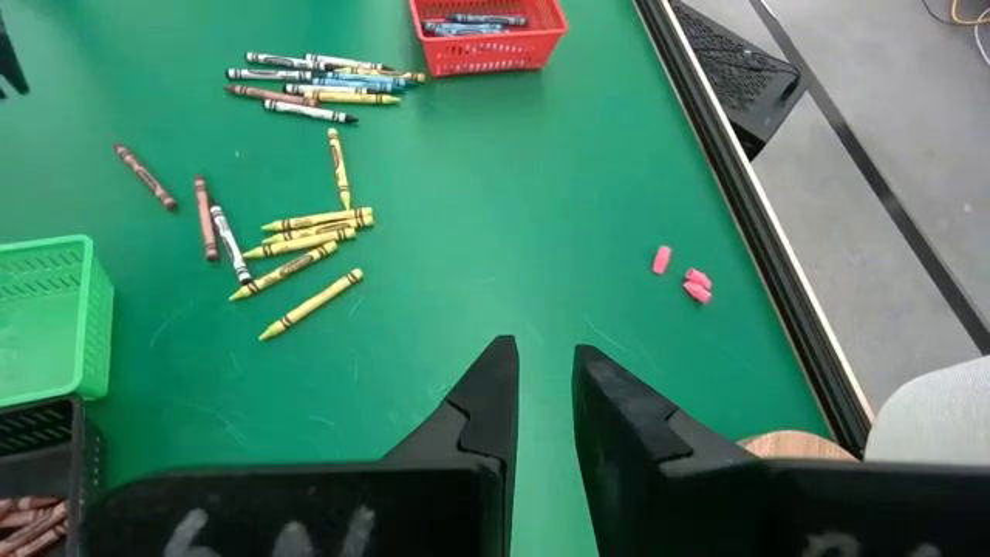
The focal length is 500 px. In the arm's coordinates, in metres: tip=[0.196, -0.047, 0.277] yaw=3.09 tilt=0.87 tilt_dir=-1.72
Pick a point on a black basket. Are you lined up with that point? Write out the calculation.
Black basket: at (50, 438)
Spot straight below the gripper: (470, 487)
Gap right in the image ≈ -0.275 m
Gap up in the image ≈ 0.021 m
Image right, in the arm's axes = (cos(yaw), sin(yaw)) = (cos(3.09), sin(3.09)) = (-0.999, 0.052)
Image up, in the arm's axes = (-sin(yaw), cos(yaw)) = (-0.052, -0.999)
Move = gap right × image right + gap up × image up = -0.275 × (-0.999, 0.052) + 0.021 × (-0.052, -0.999) = (0.274, -0.035) m
Target = tip + move = (0.196, -0.047) + (0.274, -0.035) = (0.470, -0.082) m
Length of the move = √(0.274² + (-0.035)²) = 0.276 m
Lined up (within 0.02 m)? 0.276 ≥ 0.02, so no
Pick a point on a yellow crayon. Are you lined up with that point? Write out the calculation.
Yellow crayon: at (356, 276)
Spot straight below the gripper: (470, 487)
Gap right in the image ≈ -0.100 m
Gap up in the image ≈ 0.157 m
Image right, in the arm's axes = (cos(yaw), sin(yaw)) = (cos(3.09), sin(3.09)) = (-0.999, 0.052)
Image up, in the arm's axes = (-sin(yaw), cos(yaw)) = (-0.052, -0.999)
Move = gap right × image right + gap up × image up = -0.100 × (-0.999, 0.052) + 0.157 × (-0.052, -0.999) = (0.092, -0.162) m
Target = tip + move = (0.196, -0.047) + (0.092, -0.162) = (0.288, -0.209) m
Length of the move = √(0.092² + (-0.162)²) = 0.186 m
Lined up (within 0.02 m)? 0.186 ≥ 0.02, so no
